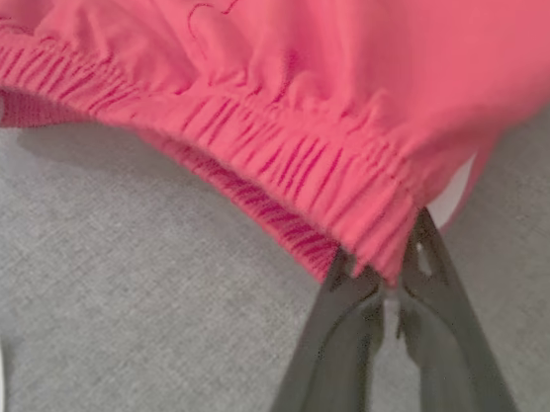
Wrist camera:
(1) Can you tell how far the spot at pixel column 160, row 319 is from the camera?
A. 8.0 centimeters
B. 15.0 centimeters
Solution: B. 15.0 centimeters
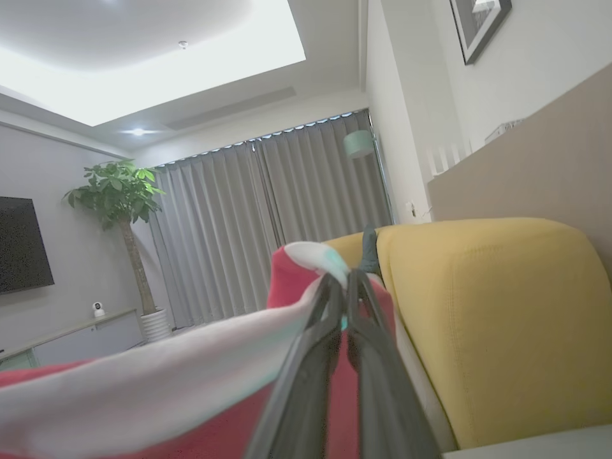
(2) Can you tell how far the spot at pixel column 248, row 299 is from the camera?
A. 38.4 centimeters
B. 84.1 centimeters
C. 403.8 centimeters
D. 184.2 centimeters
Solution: C. 403.8 centimeters
